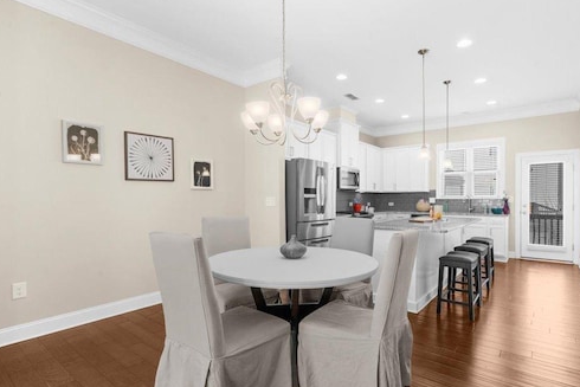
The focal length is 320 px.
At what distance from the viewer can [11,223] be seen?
9.13ft

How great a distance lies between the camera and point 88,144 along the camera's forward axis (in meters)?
3.16

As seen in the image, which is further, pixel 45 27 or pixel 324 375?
pixel 45 27

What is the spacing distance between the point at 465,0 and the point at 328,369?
3.03m

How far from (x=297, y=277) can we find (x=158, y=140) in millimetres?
2642

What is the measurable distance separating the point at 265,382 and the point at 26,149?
105 inches

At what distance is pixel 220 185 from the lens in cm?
422

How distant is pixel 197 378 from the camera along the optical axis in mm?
1578

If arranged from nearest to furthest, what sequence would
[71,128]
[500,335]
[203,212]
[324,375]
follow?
[324,375]
[500,335]
[71,128]
[203,212]

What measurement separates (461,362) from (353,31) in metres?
3.09

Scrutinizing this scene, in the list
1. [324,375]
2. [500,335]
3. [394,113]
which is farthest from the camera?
[394,113]

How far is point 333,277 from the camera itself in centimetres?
164

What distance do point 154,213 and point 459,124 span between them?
587 cm

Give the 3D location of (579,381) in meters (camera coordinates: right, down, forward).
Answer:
(1.84, 1.20, 1.85)

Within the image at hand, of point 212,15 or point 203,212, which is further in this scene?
point 203,212

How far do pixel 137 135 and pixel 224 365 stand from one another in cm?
270

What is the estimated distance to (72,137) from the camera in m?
3.08

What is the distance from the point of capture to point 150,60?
3.62 metres

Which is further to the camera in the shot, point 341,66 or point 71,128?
point 341,66

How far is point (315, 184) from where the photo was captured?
4449 millimetres

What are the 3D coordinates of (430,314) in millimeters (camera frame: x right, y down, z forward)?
(1406, 1205, 3057)

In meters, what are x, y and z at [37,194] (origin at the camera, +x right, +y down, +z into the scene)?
(-2.06, 0.01, 2.90)

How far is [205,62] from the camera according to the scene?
403 cm
